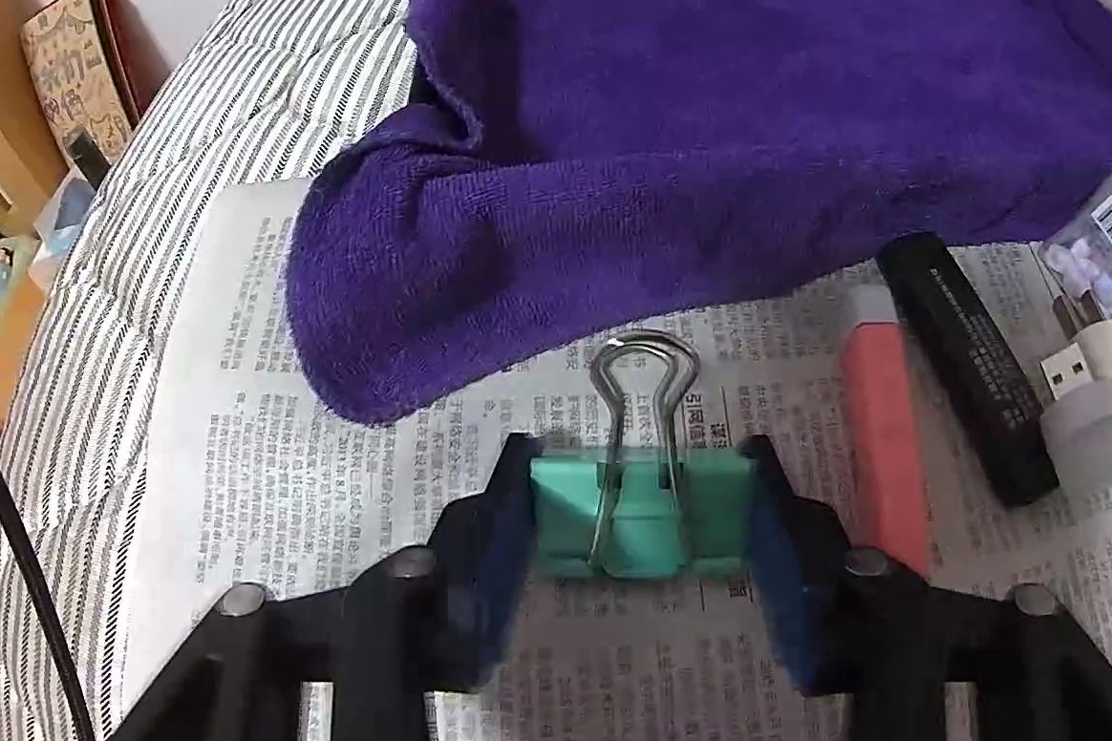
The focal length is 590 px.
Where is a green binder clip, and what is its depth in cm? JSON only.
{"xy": [659, 512], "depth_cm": 10.6}
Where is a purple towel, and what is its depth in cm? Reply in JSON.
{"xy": [696, 97], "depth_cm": 18.6}
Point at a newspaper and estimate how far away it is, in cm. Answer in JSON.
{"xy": [638, 735], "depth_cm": 9.1}
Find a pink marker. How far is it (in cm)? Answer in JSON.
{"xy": [887, 464], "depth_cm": 11.1}
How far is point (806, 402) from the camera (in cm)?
13.5
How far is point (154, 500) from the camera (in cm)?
10.9
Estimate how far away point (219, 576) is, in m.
0.101
